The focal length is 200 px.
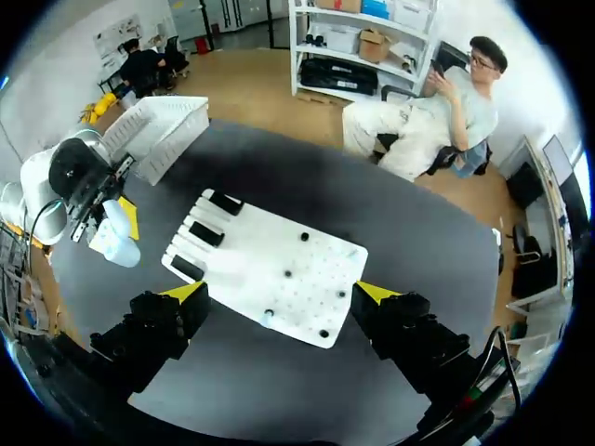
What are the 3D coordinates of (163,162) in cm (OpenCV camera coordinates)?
(-26.8, -11.9, 35.6)

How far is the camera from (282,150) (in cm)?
38.5

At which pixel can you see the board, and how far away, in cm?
(279, 250), 28.6 cm

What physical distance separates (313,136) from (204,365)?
156.0 cm

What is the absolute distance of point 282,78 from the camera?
196.5 centimetres

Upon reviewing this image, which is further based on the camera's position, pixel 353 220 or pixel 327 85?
pixel 327 85

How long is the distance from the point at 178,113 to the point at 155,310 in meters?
0.58

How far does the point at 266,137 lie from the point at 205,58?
162.96 inches

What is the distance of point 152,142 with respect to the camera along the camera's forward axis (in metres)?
0.44

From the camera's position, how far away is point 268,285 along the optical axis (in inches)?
10.35

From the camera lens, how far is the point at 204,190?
1.143 feet

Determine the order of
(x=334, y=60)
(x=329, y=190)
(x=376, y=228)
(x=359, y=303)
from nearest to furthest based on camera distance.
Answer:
(x=359, y=303) → (x=376, y=228) → (x=329, y=190) → (x=334, y=60)

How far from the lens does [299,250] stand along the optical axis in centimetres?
28.5

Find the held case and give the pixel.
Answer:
(116, 244)

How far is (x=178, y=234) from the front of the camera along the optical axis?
0.30 m

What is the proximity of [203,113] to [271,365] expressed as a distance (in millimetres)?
520

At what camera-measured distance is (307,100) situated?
5.602 feet

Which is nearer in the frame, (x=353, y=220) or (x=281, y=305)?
(x=281, y=305)

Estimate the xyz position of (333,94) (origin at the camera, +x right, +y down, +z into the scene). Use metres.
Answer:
(0.446, -1.174, 1.588)
